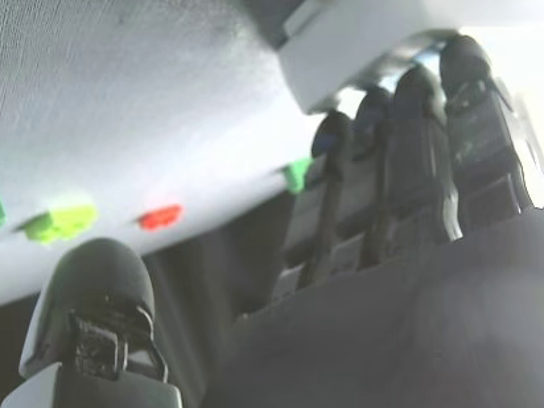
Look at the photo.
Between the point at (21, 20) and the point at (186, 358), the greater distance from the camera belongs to the point at (186, 358).
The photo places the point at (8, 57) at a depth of 5.1 inches.
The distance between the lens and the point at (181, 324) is 33.0 inches.
